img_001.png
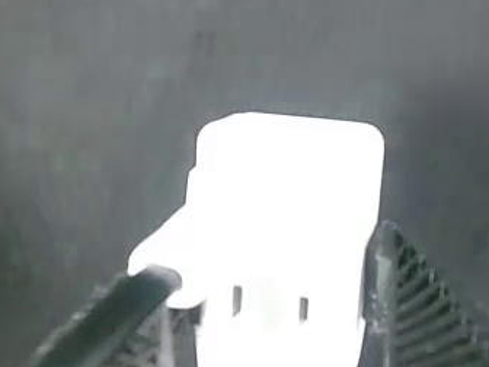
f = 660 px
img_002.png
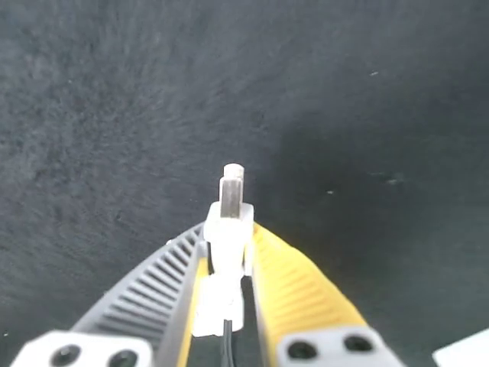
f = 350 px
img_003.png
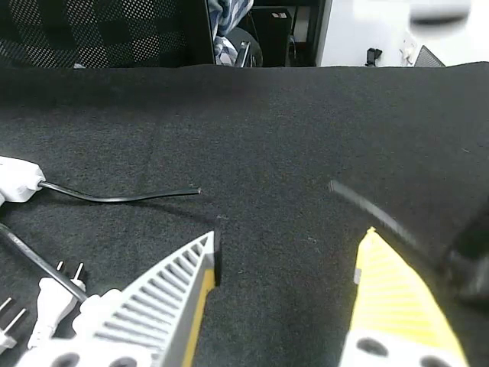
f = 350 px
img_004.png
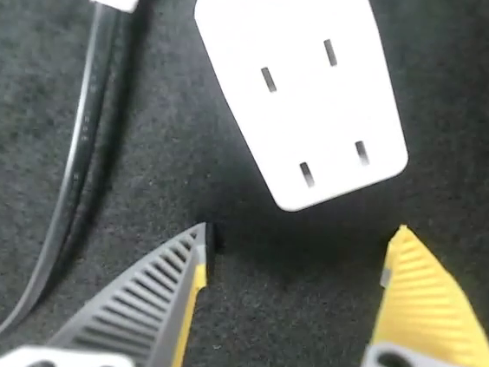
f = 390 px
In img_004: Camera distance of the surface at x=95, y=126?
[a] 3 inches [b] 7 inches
[a] 3 inches

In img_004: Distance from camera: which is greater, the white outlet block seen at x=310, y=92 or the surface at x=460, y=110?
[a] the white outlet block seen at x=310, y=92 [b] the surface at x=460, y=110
[b] the surface at x=460, y=110

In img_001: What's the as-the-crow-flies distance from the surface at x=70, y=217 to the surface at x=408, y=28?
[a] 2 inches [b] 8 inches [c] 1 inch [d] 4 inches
[d] 4 inches

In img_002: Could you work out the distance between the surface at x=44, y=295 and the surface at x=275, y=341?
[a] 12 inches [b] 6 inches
[b] 6 inches

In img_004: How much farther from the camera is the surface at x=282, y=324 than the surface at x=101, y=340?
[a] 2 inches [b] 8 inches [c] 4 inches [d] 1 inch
[a] 2 inches

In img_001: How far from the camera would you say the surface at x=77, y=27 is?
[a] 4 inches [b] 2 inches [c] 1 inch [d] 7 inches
[d] 7 inches

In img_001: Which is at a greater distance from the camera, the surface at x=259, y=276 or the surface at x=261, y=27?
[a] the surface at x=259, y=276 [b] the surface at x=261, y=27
[b] the surface at x=261, y=27

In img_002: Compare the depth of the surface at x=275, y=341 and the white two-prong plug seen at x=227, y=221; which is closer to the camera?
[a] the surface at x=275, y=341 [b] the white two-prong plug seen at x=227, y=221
[a] the surface at x=275, y=341

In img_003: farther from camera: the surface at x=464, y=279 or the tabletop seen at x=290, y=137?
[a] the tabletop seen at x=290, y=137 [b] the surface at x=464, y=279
[a] the tabletop seen at x=290, y=137

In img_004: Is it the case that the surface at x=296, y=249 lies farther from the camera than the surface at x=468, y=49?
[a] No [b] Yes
[b] Yes

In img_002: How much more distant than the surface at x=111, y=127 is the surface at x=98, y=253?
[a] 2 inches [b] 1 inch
[b] 1 inch

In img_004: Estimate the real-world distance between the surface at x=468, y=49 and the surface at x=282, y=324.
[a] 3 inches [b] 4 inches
[b] 4 inches

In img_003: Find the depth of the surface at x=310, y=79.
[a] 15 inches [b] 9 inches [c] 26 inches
[a] 15 inches

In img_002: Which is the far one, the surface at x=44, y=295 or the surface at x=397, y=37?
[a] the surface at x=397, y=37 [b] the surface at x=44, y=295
[b] the surface at x=44, y=295

